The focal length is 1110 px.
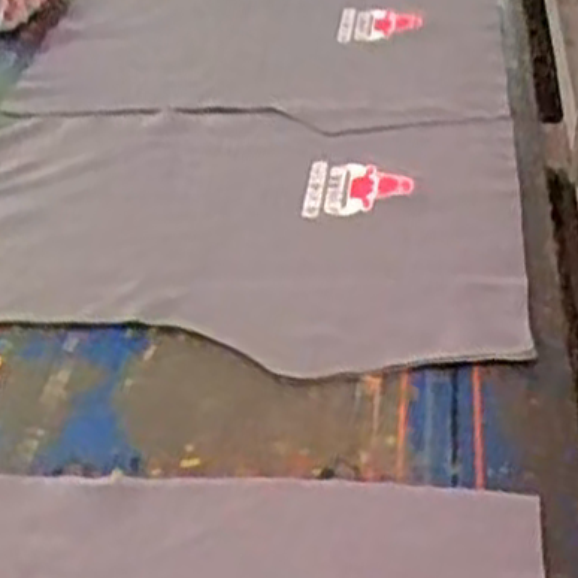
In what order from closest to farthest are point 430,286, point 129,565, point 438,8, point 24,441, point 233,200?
point 129,565 < point 24,441 < point 430,286 < point 233,200 < point 438,8

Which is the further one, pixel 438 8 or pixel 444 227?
pixel 438 8

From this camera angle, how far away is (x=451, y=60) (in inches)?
42.06

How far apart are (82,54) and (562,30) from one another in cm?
49.2

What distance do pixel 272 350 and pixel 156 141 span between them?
0.981 ft

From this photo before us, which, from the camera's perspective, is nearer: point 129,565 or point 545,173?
point 129,565

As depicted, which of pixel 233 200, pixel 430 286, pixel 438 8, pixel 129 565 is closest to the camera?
pixel 129 565

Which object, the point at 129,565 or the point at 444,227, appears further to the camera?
the point at 444,227

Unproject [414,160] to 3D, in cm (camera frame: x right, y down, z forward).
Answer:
(10.4, -10.6, 91.5)

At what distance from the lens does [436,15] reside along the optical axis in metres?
1.170

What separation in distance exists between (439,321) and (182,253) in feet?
0.660

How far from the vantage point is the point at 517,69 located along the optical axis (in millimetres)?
1041

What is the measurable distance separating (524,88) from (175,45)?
0.371 meters

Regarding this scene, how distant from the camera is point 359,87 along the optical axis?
1019mm

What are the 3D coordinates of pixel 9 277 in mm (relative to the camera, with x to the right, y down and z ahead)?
(-202, -9, 825)

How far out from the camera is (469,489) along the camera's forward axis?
2.031 ft

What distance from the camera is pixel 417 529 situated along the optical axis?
59.8 centimetres

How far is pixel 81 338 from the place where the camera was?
76.3 cm

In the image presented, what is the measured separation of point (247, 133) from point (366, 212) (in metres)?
0.153

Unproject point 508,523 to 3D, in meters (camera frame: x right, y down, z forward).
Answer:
(0.118, 0.126, 0.592)

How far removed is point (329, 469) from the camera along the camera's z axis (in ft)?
2.124

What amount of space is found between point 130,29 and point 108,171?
1.083 feet

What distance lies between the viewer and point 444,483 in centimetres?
63.1
